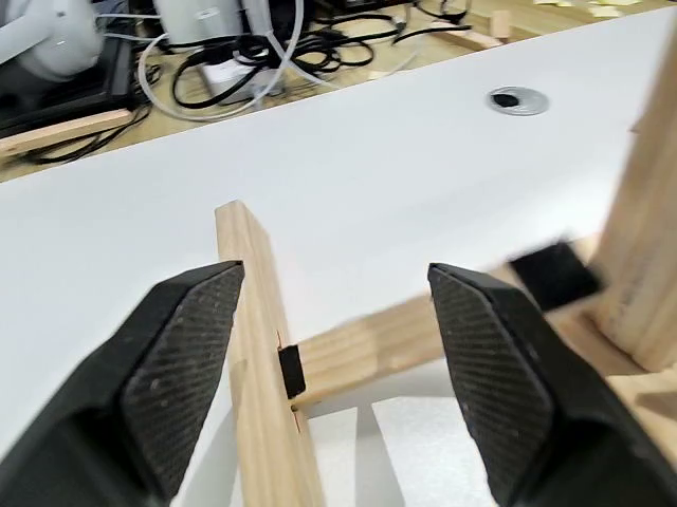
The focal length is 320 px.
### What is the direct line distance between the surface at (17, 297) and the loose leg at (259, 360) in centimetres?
I'd say 20.7 centimetres.

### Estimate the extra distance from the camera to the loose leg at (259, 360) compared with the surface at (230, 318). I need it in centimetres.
The loose leg at (259, 360) is 5.8 centimetres farther back.

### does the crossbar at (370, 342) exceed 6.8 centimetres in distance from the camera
yep

